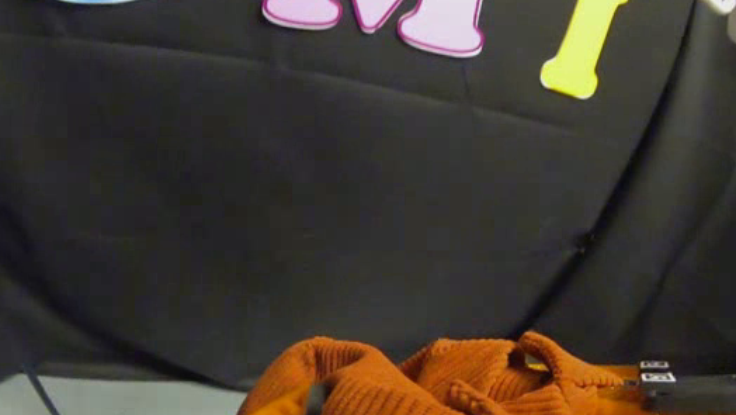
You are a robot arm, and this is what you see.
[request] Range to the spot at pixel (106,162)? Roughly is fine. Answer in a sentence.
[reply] In this image, the depth of the spot at pixel (106,162) is roughly 0.58 meters.
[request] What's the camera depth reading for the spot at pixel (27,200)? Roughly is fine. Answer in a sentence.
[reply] The spot at pixel (27,200) lies at roughly 0.57 meters from the camera.
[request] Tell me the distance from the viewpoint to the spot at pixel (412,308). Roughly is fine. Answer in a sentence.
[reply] The distance between the camera and the spot at pixel (412,308) comes out to 0.88 meters.
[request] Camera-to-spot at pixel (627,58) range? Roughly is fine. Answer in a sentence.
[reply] The depth at the spot at pixel (627,58) is 0.64 meters.
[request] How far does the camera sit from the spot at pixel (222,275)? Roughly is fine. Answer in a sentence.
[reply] The camera sees the spot at pixel (222,275) at a depth of 0.75 meters.
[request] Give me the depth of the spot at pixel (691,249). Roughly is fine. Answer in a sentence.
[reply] Measured from the camera, the spot at pixel (691,249) is 0.62 meters away.
